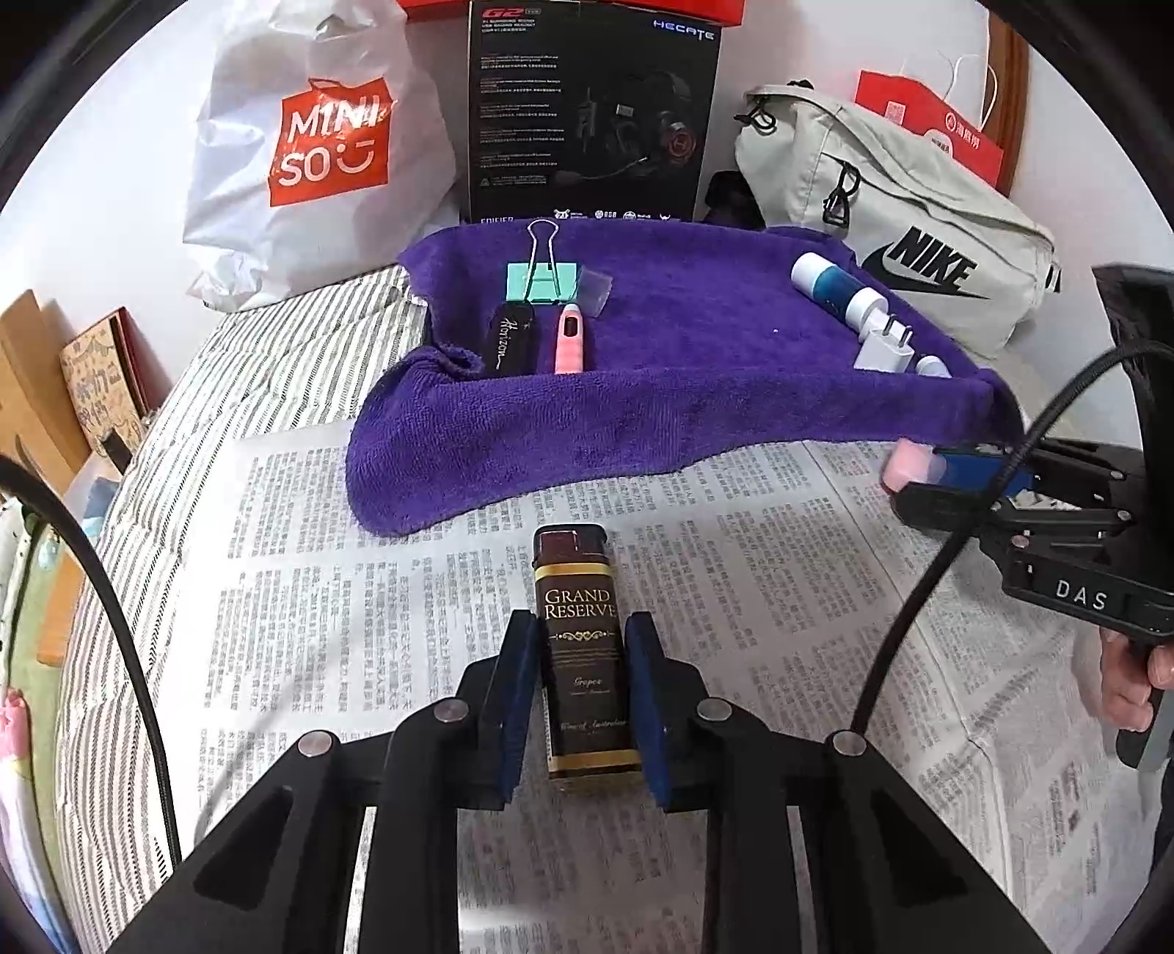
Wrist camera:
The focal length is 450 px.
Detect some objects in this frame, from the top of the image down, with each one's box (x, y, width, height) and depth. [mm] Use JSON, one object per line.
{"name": "purple towel", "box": [346, 219, 675, 316], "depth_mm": 228}
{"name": "teal binder clip", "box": [505, 219, 73, 85], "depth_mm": 243}
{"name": "blue white tube", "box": [792, 252, 97, 88], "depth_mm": 262}
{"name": "pink pen", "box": [554, 304, 30, 70], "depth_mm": 185}
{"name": "white power adapter", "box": [853, 318, 61, 56], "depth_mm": 205}

